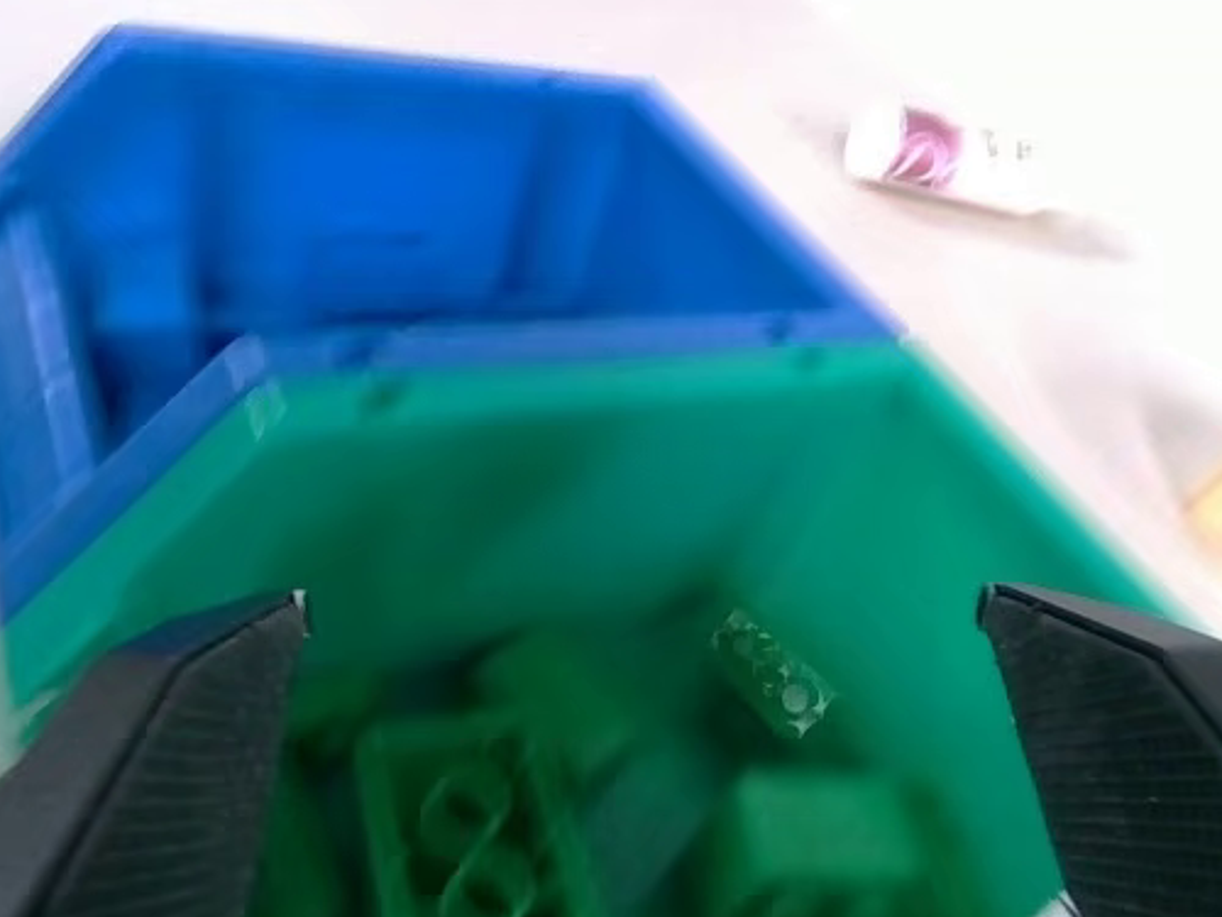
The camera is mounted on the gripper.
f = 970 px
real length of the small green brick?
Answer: 1.2 in
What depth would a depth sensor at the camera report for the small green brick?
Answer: 8.9 in
